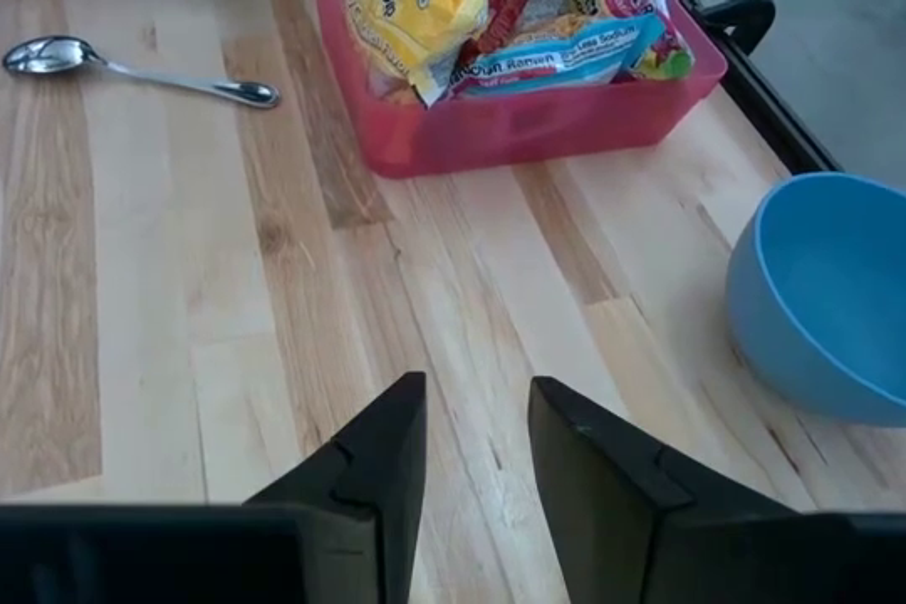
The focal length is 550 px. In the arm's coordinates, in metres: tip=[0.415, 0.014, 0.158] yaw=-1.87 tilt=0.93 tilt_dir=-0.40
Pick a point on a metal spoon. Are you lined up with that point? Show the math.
Metal spoon: at (54, 52)
Where the gripper would land if lowered straight down: (403, 538)
Error right in the picture ≈ -0.242 m
Error up in the picture ≈ 0.289 m
Picture right, in the arm's axes = (cos(yaw), sin(yaw)) = (cos(-1.87), sin(-1.87)) = (-0.295, -0.956)
Picture up, in the arm's axes = (-sin(yaw), cos(yaw)) = (0.956, -0.295)
Move = error right · picture right + error up · picture up = -0.242 · (-0.295, -0.956) + 0.289 · (0.956, -0.295) = (0.348, 0.146) m
Target = tip + move = (0.415, 0.014) + (0.348, 0.146) = (0.763, 0.160) m
Length of the move = √(0.348² + 0.146²) = 0.377 m
Lined up (within 0.02 m)? 0.377 ≥ 0.02, so no
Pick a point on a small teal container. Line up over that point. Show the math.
Small teal container: at (849, 257)
Where the gripper would land if lowered straight down: (403, 538)
Error right in the picture ≈ 0.274 m
Error up in the picture ≈ 0.164 m
Picture right, in the arm's axes = (cos(yaw), sin(yaw)) = (cos(-1.87), sin(-1.87)) = (-0.295, -0.956)
Picture up, in the arm's axes = (-sin(yaw), cos(yaw)) = (0.956, -0.295)
Move = error right · picture right + error up · picture up = 0.274 · (-0.295, -0.956) + 0.164 · (0.956, -0.295) = (0.076, -0.310) m
Target = tip + move = (0.415, 0.014) + (0.076, -0.310) = (0.491, -0.296) m
Length of the move = √(0.076² + (-0.310)²) = 0.319 m
Already lined up (within 0.02 m)? 0.319 ≥ 0.02, so no
